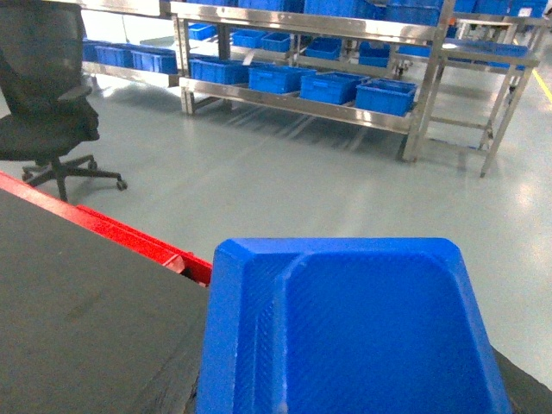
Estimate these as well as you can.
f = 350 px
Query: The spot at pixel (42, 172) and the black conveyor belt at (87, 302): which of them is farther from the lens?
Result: spot at pixel (42, 172)
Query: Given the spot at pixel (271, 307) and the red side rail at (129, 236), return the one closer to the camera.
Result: spot at pixel (271, 307)
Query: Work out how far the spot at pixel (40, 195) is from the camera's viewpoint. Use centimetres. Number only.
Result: 59.9
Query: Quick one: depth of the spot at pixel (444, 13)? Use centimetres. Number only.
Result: 204.9
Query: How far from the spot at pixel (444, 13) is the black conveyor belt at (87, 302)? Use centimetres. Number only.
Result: 239.5
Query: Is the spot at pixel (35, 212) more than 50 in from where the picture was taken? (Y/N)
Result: N
